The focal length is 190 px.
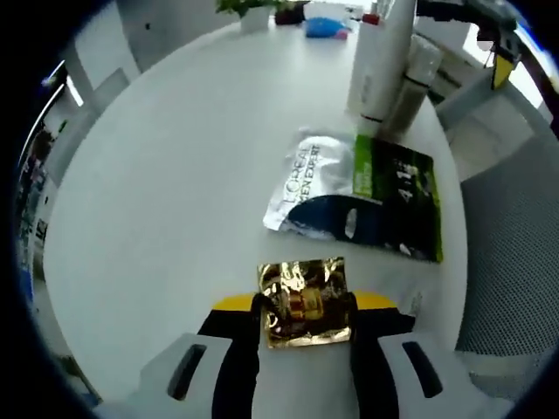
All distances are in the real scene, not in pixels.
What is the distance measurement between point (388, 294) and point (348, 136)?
0.509ft

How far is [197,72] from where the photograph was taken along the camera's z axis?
28.5cm

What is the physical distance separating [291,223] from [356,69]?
16.4 cm

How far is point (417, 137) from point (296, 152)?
15.5 centimetres

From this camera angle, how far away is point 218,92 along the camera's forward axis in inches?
8.96

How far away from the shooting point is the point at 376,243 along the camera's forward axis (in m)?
0.133

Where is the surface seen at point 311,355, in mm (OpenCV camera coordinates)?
(9, 101, 105)

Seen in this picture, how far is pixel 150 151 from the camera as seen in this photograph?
0.611 feet

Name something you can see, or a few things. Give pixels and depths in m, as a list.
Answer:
- crinkled gold foil sachet (307, 303): 0.120 m

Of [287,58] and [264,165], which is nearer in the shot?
[264,165]

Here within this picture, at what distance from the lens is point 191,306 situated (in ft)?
0.386

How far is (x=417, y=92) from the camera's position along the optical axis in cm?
11.0

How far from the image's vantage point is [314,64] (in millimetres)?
260

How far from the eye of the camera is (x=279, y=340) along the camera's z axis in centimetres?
10.9

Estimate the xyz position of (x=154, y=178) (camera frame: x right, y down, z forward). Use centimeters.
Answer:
(-17.1, -4.4, 16.7)

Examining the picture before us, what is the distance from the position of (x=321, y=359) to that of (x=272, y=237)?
0.330ft

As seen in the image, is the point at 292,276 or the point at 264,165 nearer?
the point at 292,276

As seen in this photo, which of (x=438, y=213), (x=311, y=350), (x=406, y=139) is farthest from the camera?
(x=406, y=139)
